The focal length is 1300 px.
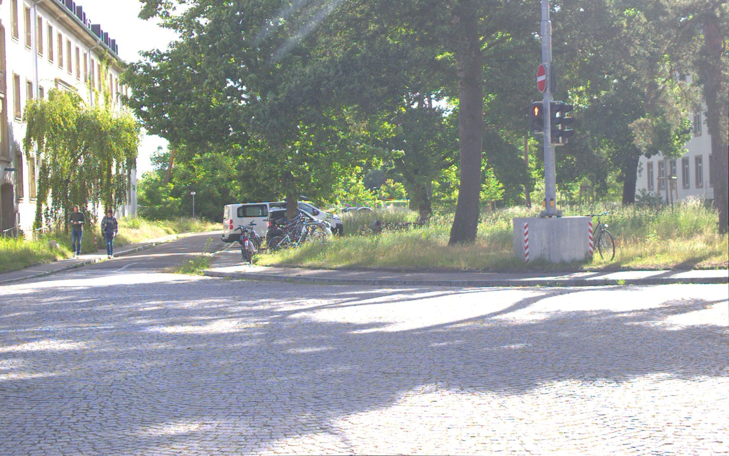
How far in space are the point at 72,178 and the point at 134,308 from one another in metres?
38.0

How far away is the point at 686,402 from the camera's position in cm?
970

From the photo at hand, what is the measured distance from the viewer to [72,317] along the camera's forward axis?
18.5 meters

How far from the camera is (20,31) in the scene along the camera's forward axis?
183 ft

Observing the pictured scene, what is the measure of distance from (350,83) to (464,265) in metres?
5.49

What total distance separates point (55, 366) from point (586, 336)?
5741 mm

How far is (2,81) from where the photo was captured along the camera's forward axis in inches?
2046

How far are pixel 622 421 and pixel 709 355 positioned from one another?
13.7ft

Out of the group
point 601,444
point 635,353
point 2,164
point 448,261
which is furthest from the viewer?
point 2,164

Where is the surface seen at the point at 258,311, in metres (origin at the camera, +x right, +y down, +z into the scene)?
(-1.47, 1.25, 18.56)

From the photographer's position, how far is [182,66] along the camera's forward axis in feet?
155

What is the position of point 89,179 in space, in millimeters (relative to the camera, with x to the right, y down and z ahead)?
(-11749, -1903, 56167)

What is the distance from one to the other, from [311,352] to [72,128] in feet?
146

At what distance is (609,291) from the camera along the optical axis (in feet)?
68.2

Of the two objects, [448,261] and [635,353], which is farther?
[448,261]

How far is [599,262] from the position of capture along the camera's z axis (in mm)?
26475

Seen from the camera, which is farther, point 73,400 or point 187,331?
point 187,331

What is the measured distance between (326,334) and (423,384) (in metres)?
4.54

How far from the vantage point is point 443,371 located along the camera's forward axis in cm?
1165

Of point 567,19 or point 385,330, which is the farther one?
point 567,19

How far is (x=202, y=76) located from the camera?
4686 centimetres

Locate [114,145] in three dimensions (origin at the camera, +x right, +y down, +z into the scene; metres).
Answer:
(-10.63, -3.31, 55.92)

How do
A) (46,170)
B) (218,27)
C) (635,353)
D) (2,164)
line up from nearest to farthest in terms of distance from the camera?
(635,353)
(218,27)
(2,164)
(46,170)
